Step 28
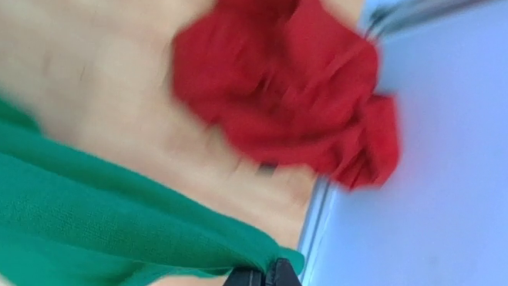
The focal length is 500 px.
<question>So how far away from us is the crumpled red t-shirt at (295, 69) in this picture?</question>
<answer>Roughly 46.9 centimeters from the viewpoint.</answer>
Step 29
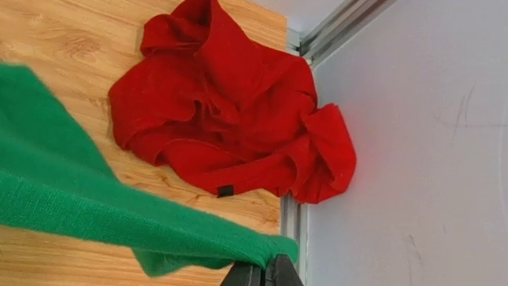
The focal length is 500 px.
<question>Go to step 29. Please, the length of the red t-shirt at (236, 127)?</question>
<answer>Looks like 26.0 centimeters.</answer>
